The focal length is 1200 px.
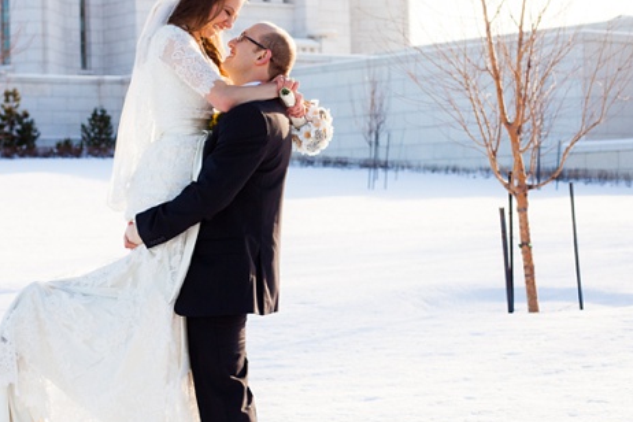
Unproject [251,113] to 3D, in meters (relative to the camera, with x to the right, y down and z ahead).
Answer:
(-0.22, -0.32, 3.97)

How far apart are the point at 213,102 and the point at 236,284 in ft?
2.04

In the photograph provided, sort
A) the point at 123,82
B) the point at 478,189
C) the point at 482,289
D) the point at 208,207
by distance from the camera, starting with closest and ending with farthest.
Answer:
the point at 208,207
the point at 482,289
the point at 478,189
the point at 123,82

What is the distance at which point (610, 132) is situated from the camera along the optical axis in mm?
24668

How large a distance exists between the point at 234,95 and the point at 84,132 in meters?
26.6

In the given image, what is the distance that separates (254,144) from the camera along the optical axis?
3972 millimetres

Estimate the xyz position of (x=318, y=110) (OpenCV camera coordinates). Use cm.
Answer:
(1, -37, 438)

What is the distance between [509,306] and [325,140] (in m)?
5.08

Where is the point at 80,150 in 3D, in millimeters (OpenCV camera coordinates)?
(-5669, -1465, 28554)

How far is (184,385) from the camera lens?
4161 millimetres

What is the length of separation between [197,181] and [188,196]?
0.06 meters

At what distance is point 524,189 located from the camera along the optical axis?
30.5 feet

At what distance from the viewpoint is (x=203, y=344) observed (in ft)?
13.5

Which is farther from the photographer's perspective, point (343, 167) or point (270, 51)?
point (343, 167)

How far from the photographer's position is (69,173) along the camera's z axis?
23920 millimetres

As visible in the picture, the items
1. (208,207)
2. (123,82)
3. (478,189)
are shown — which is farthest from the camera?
(123,82)

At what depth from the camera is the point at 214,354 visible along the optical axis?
4.12 metres

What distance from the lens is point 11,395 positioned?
13.3 feet

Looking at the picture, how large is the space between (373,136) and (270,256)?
23.6 m

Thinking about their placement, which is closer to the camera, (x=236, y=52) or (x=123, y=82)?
(x=236, y=52)

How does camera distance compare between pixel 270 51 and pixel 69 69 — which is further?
pixel 69 69

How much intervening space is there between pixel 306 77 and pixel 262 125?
86.7 ft

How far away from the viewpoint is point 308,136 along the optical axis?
429 centimetres
